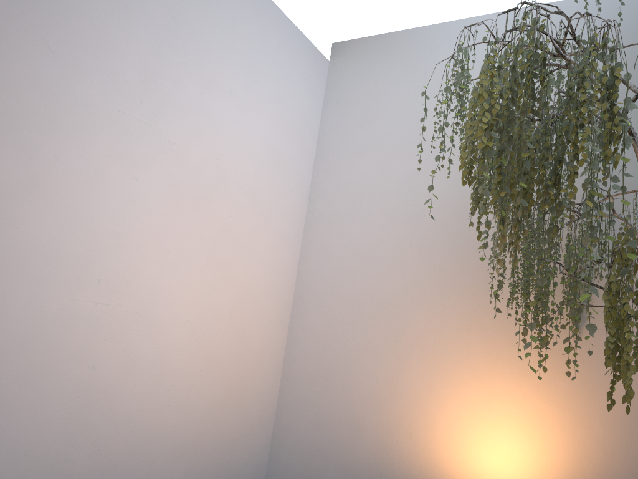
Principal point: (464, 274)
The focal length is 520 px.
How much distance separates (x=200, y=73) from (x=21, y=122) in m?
0.98

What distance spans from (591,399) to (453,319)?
923mm

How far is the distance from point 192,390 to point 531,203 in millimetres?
2151

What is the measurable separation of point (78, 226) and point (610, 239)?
218 cm

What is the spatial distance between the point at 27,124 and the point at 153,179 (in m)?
0.56

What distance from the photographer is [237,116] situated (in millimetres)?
3073

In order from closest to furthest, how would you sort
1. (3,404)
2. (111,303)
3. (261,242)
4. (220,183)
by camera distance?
(3,404)
(111,303)
(220,183)
(261,242)

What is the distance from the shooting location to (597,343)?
2842 millimetres

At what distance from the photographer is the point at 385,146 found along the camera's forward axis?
3.60 m

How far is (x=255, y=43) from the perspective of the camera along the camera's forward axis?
3210mm

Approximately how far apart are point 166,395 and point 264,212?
4.00 feet

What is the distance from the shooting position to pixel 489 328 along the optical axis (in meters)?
3.06

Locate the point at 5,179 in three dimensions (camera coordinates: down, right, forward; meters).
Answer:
(-0.36, -1.74, 1.97)

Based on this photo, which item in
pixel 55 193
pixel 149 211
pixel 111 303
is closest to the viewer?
pixel 55 193

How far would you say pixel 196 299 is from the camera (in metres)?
2.81

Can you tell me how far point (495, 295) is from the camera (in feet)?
8.89

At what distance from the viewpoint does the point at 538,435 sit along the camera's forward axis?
2.83m

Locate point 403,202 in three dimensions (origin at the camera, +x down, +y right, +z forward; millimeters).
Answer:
(-478, -425, 3451)

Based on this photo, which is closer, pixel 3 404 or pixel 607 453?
pixel 3 404

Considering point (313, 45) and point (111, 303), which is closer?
point (111, 303)

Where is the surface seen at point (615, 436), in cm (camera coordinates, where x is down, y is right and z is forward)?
(83, 79, 271)

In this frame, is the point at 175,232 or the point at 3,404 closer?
the point at 3,404

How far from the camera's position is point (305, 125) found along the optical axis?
145 inches
